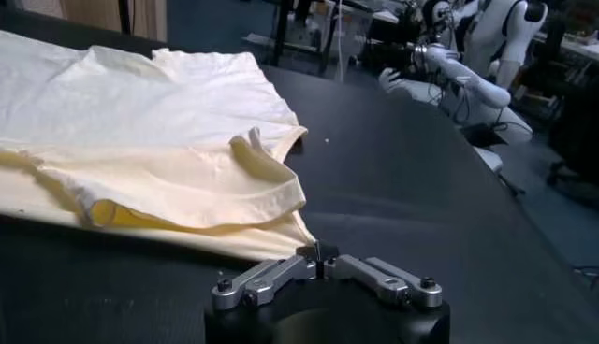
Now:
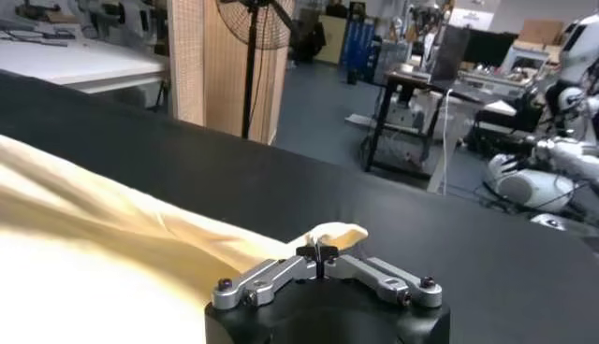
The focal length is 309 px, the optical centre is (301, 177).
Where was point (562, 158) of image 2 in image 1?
[433, 61]
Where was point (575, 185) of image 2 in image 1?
[442, 91]
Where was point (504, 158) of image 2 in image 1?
[391, 70]
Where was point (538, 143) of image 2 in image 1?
[416, 48]
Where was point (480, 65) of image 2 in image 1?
out of view
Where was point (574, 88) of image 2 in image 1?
[443, 2]
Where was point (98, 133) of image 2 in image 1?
out of view
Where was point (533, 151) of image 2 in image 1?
[411, 57]
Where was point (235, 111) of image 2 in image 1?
[110, 27]
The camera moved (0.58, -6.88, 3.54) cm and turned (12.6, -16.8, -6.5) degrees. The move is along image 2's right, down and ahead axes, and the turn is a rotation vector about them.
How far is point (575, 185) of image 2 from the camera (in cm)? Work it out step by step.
Same point in image 1: (442, 91)
Lens distortion: small
With the camera's turn undone = (442, 91) rotated by (-12.6, 16.8, 6.5) degrees = (572, 176)
Parallax in y = 176 − 185 = -9 px, too small to triangulate
Depth by eye ≈ 218.5 cm
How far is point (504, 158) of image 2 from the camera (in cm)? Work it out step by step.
Same point in image 1: (391, 70)
Lens distortion: small
With the camera's turn undone = (391, 70) rotated by (-12.6, 16.8, 6.5) degrees = (504, 149)
Parallax in y = 149 − 158 = -9 px, too small to triangulate
Depth by eye ≈ 236.3 cm
